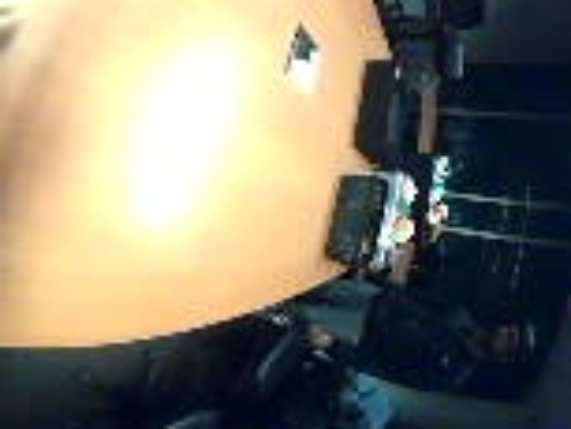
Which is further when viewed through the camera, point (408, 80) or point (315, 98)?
point (408, 80)

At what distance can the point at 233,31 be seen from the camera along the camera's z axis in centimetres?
44.8

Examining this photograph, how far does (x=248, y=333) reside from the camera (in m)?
2.372

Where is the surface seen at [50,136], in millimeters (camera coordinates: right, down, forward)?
(-285, -74, 257)

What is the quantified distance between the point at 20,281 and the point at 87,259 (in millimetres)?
102

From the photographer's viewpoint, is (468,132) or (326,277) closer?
(326,277)

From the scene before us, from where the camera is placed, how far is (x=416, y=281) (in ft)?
15.855

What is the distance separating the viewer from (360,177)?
1.061m

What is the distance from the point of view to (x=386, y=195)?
51.26 inches

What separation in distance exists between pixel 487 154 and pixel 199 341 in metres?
4.718

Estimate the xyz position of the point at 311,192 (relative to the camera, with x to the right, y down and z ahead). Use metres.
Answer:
(0.084, -0.069, 0.906)

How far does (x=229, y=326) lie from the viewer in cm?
212.5

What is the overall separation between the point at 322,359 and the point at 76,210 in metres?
2.139

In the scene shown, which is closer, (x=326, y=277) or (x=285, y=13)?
(x=285, y=13)

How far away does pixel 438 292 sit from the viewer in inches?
186.41

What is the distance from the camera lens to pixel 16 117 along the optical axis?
0.215 meters

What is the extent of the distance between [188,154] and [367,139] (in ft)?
2.736

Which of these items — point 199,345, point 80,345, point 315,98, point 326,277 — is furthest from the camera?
point 199,345

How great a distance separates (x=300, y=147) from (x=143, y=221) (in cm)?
49.2

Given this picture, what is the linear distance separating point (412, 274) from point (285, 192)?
4.801m

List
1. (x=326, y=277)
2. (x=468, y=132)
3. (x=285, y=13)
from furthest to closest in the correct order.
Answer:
(x=468, y=132)
(x=326, y=277)
(x=285, y=13)

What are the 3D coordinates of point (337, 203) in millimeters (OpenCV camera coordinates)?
(201, -38, 1097)

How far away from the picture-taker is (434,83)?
2.039m
